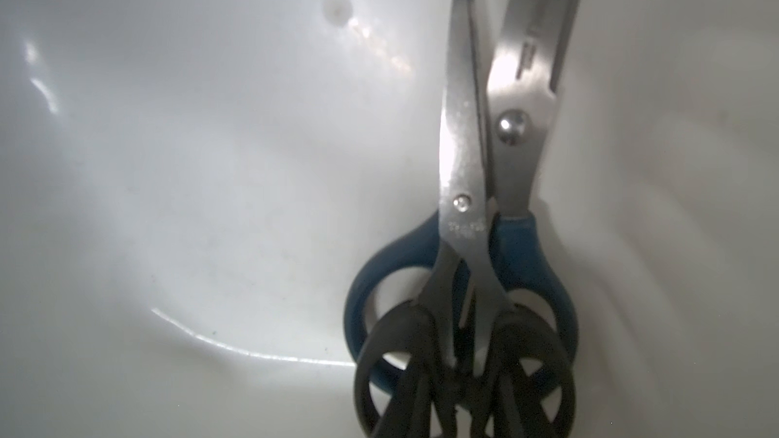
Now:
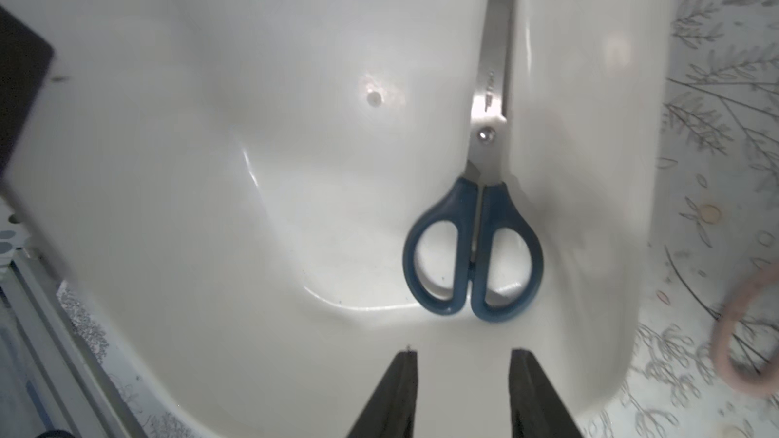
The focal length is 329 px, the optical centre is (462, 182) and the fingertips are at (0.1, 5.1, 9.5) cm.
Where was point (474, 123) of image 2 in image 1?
[494, 98]
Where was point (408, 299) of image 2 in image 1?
[331, 357]
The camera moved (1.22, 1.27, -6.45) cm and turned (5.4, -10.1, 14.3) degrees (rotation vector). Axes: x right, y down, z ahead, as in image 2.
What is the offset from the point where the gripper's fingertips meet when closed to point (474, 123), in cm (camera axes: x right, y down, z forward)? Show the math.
Same point in image 1: (494, 98)
Lens distortion: small
Corrected for the turn = (494, 98) rotated by (-5.4, 10.1, -14.3) degrees = (534, 116)
Parallax in x = 534 - 474 = 60 px
Pixels from centre = 534 - 462 = 72 px
Depth = (focal length · move right - pixels from centre · move ahead) / parallax = (329 · 1.22 - 72 · (-6.45)) / 60 = (401.38 - (-464.4)) / 60 = 865.78 / 60 = 14.4 cm
Right of the camera ≈ 0.6 cm
Down from the camera ≈ -2.4 cm
Offset = (right, down, depth) - fingertips = (0.6, -2.4, 14.4) - (0.1, 5.1, 9.5) = (0.5, -7.5, 4.9) cm
Is that point where the fingertips would close? no
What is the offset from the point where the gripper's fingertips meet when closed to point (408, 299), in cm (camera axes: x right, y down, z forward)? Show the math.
Same point in image 1: (331, 357)
Lens distortion: small
Corrected for the turn = (331, 357) rotated by (-5.4, 10.1, -14.3) degrees = (439, 411)
Parallax in y = 411 - 299 = 112 px
Pixels from centre = 411 - 182 = 229 px
Depth = (focal length · move down - pixels from centre · move ahead) / parallax = (329 · 1.27 - 229 · (-6.45)) / 112 = (417.83 - (-1477.05)) / 112 = 1894.88 / 112 = 16.9 cm
Right of the camera ≈ -2.8 cm
Down from the camera ≈ 5.7 cm
Offset = (right, down, depth) - fingertips = (-2.8, 5.7, 16.9) - (0.1, 5.1, 9.5) = (-2.9, 0.6, 7.4) cm
Is that point where the fingertips would close? no
